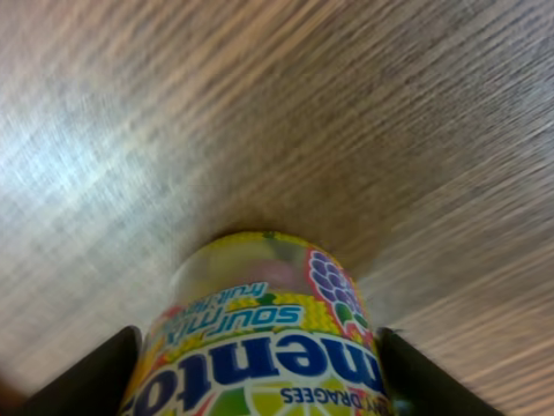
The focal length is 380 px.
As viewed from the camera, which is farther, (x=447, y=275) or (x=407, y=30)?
(x=447, y=275)

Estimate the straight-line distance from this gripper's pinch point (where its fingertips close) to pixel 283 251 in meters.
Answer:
0.024

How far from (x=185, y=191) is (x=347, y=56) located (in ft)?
0.175

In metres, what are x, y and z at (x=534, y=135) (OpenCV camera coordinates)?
(0.062, -0.018, 0.093)

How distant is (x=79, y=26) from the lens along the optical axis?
0.084 m

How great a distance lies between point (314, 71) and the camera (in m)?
0.087

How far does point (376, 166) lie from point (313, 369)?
0.054m

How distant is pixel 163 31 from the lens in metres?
0.084

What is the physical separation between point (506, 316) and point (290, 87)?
0.313 feet

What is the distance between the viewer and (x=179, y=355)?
0.067 m

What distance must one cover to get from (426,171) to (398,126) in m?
0.014

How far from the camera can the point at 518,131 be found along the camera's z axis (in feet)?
0.305

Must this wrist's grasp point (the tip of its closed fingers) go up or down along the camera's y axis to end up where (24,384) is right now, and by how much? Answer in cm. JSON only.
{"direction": "down", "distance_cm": 3.3}

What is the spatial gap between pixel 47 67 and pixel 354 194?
0.274 feet

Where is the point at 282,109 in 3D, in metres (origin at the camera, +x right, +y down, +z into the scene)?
(0.001, -0.024, 0.091)

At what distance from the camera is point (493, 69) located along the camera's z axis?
0.285 feet

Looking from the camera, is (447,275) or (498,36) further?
(447,275)

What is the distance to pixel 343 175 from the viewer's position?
0.098 m

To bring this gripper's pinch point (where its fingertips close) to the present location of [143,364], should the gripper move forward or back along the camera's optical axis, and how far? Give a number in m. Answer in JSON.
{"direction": "back", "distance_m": 0.021}

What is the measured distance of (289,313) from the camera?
2.88 inches

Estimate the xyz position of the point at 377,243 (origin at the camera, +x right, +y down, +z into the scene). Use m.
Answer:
(0.028, 0.010, 0.107)

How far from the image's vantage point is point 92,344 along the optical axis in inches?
5.02

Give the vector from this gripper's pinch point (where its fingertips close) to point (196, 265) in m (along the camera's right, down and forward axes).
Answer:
(-0.017, -0.019, 0.005)

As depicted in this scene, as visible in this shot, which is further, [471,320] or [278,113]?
[471,320]
